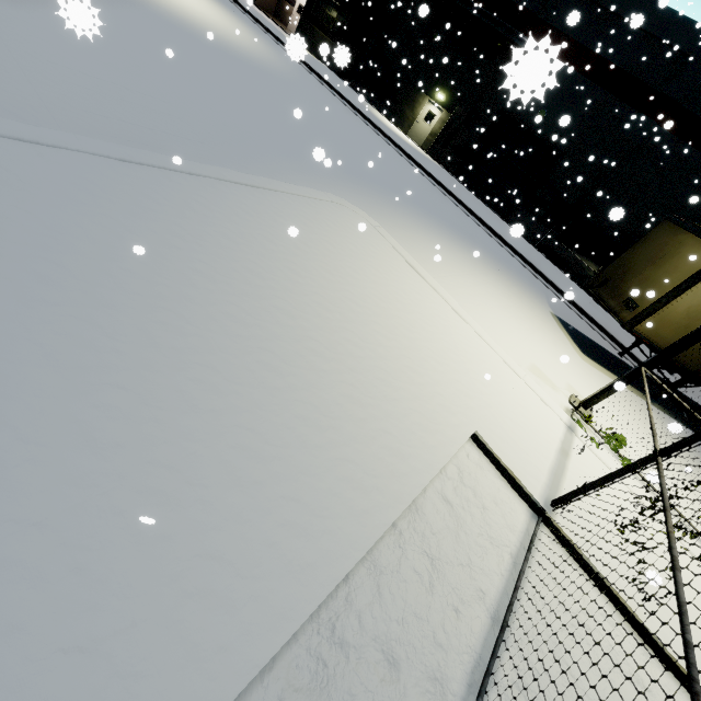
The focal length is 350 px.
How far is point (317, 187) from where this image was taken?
8.15 metres

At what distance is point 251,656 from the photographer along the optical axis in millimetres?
1851

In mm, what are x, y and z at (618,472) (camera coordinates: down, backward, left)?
(1295, -3717, -2840)

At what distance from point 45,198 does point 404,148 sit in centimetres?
1928

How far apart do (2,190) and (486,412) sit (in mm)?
5664

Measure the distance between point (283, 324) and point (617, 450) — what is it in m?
6.83

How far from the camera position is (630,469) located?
3.63m

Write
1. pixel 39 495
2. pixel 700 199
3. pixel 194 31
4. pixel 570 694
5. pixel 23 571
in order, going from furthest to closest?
pixel 700 199 → pixel 194 31 → pixel 570 694 → pixel 39 495 → pixel 23 571

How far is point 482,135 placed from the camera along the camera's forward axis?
2247cm

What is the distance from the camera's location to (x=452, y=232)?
12781 mm

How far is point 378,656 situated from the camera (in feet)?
7.57

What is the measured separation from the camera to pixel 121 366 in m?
2.52

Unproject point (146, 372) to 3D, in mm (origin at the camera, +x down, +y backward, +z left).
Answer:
(165, -2582, 1505)

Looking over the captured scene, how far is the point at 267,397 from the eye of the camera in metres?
3.04

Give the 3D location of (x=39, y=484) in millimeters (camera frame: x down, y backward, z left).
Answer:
(708, -1850, 1639)

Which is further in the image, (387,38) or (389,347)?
(387,38)

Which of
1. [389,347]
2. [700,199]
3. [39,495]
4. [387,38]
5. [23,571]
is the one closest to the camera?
[23,571]

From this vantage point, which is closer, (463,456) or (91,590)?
(91,590)

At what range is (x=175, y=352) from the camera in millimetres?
2844

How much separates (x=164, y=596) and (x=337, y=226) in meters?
5.95

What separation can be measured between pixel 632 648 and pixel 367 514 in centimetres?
334

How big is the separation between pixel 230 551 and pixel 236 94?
1143 cm

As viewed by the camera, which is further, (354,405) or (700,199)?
(700,199)
